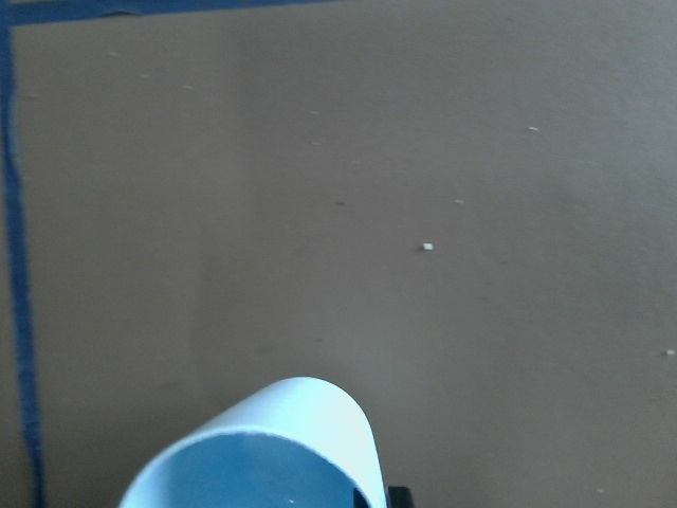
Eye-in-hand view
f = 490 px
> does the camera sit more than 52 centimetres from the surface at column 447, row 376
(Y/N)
N
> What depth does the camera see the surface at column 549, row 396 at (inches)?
Roughly 8.3 inches from the viewpoint.
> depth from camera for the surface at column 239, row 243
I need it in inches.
Its depth is about 8.6 inches.
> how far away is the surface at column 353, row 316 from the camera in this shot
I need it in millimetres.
Approximately 215 millimetres.
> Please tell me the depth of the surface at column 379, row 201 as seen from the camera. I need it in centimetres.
Roughly 21.1 centimetres from the viewpoint.
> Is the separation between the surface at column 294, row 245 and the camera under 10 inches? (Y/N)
Y
